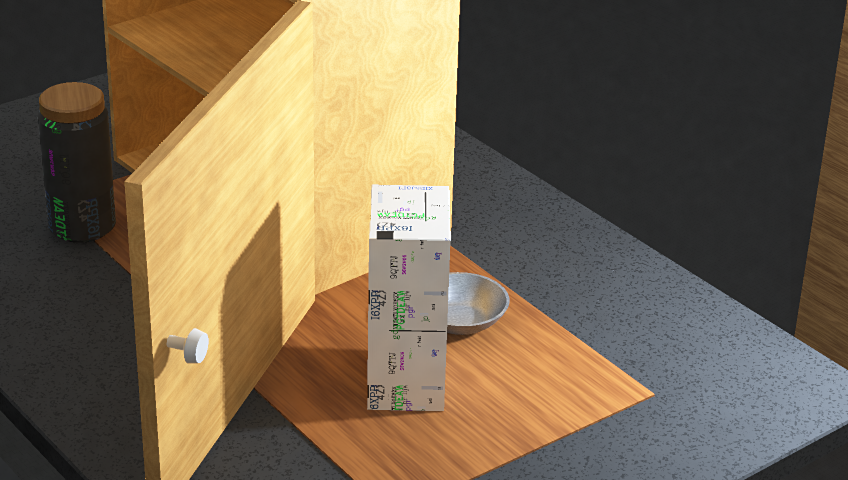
Could you estimate how far the box at [408, 297] is from the camera?
A. 0.75 m B. 1.59 m C. 0.17 m D. 0.36 m
Answer: B
From this vantage point, how far off is the jar at [76, 162]?
A. 3.84 m B. 1.82 m
Answer: B
Need the closer of point [143, 269] and point [280, 5] to the camera.
A. point [280, 5] B. point [143, 269]
Answer: B
What distance separates the bowl at [474, 303] from the camera?
A. 1.79 m B. 2.83 m
Answer: A
what's the real distance the bowl at [474, 303] to the jar at [76, 162]
A. 0.41 m B. 0.85 m C. 0.59 m
Answer: A
Next: point [654, 138] or point [459, 292], which is closer to the camera?
A. point [654, 138] B. point [459, 292]
Answer: B
Please identify which of point [141, 132] and point [327, 110] is nearest the camera.
A. point [141, 132] B. point [327, 110]
Answer: B
Find the depth of point [319, 42].
A. 0.82 m B. 1.67 m
Answer: B
